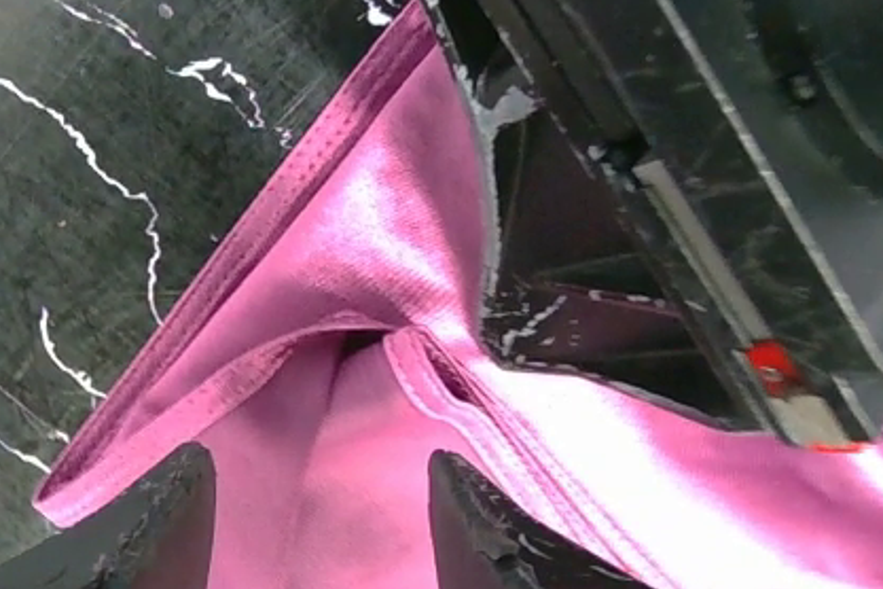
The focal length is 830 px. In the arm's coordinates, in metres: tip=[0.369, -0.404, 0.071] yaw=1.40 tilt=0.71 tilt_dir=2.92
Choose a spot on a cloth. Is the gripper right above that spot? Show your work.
Cloth: pixel (318, 357)
Spot straight below the gripper: (319, 410)
Offset right in the picture ≈ 0.000 m
Offset up in the picture ≈ 0.013 m
Picture right, in the arm's axes = (cos(yaw), sin(yaw)) = (cos(1.40), sin(1.40)) = (0.170, 0.985)
Picture up, in the arm's axes = (-sin(yaw), cos(yaw)) = (-0.985, 0.170)
Move = offset right × picture right + offset up × picture up = 0.000 × (0.170, 0.985) + 0.013 × (-0.985, 0.170) = (-0.013, 0.002) m
New position = tip + move = (0.369, -0.404) + (-0.013, 0.002) = (0.356, -0.402) m
Distance to move = √((-0.013)² + 0.002²) = 0.013 m
Lined up (within 0.02 m)? 0.013 < 0.02, so yes
